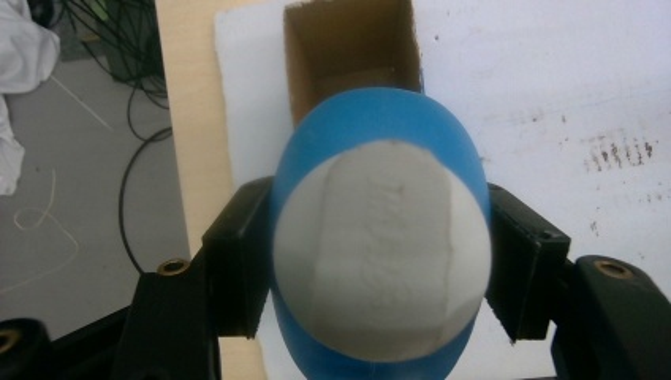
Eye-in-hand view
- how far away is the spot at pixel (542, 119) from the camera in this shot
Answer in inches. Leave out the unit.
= 15.4
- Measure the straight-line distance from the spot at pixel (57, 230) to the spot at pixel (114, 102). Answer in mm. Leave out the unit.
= 455
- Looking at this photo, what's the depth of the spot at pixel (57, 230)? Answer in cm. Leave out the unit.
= 110.1
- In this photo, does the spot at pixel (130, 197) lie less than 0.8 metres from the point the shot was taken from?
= Nope
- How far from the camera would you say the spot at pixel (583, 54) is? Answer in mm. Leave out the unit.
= 388
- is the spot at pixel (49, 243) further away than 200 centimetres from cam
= Nope
